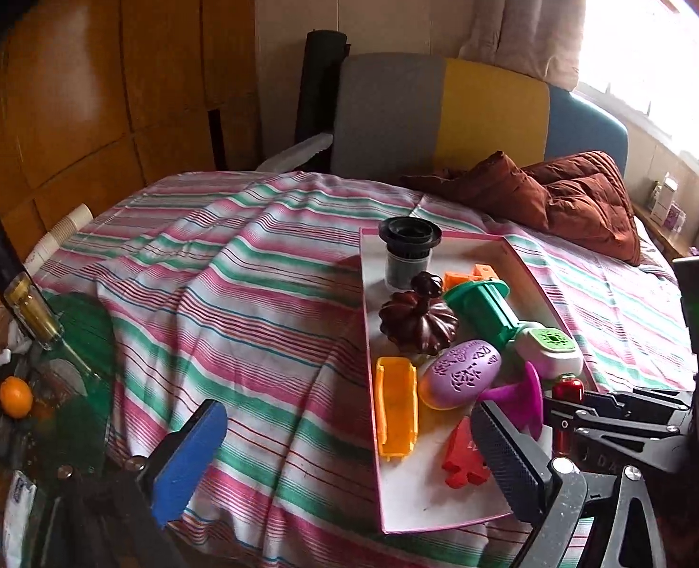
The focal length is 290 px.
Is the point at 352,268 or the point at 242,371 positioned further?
the point at 352,268

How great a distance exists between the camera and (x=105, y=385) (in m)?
0.196

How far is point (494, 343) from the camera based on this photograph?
0.220 m

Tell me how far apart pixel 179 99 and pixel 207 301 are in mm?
962

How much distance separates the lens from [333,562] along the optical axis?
11.2 centimetres

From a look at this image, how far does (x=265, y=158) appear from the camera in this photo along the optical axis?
1393 millimetres

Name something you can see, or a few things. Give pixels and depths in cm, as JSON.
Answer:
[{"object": "striped cloth", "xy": [254, 292], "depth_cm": 29.6}]

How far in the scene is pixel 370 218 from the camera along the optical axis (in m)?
0.415

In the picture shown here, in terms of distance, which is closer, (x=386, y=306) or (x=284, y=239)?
(x=386, y=306)

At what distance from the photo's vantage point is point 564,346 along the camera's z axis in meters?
0.175

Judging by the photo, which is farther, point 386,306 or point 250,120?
point 250,120

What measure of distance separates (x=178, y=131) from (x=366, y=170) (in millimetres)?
716

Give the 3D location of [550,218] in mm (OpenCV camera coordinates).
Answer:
(344, -123, 408)

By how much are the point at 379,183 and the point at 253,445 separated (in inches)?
18.82

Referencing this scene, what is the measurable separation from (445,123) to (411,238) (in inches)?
32.49

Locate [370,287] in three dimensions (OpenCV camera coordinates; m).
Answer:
(0.021, 0.004, 0.294)

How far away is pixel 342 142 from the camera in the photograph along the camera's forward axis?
3.255 ft

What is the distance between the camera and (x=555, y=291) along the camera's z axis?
29.0 cm
